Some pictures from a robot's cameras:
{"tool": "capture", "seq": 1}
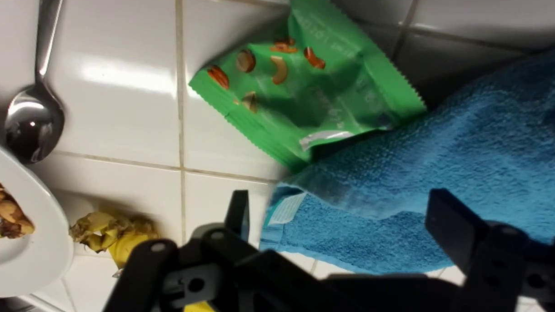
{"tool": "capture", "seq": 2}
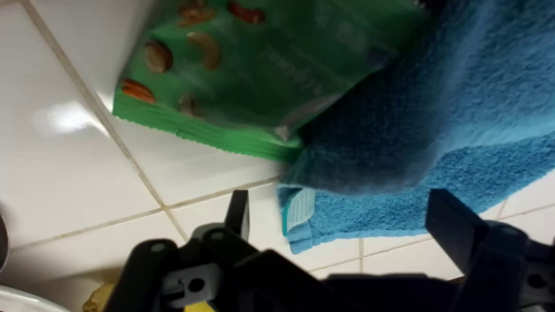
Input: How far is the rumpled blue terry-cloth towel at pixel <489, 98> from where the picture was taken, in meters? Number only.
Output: 0.130
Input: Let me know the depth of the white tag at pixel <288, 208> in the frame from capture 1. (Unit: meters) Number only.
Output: 0.220
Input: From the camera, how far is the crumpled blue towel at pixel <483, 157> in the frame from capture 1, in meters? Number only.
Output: 0.172
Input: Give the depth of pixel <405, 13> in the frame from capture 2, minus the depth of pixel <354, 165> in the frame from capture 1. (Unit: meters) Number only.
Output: -0.067
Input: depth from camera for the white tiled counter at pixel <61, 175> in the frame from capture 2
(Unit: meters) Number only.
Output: 0.156
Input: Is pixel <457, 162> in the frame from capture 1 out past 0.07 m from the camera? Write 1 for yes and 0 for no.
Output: 1
